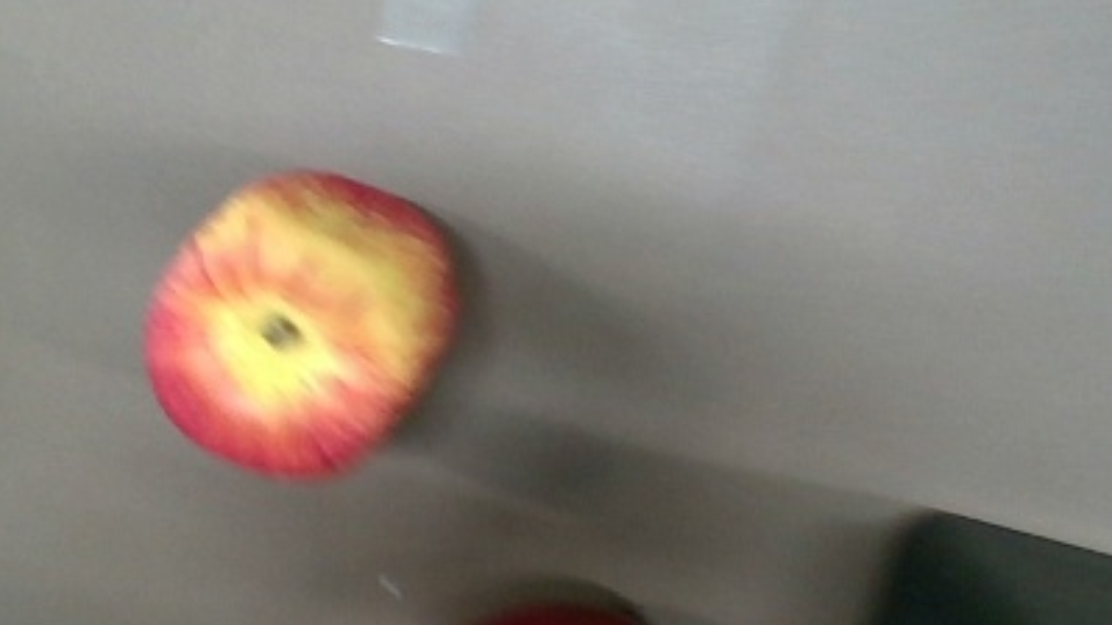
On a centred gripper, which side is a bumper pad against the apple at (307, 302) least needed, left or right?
Right
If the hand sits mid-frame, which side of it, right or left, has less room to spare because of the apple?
Left
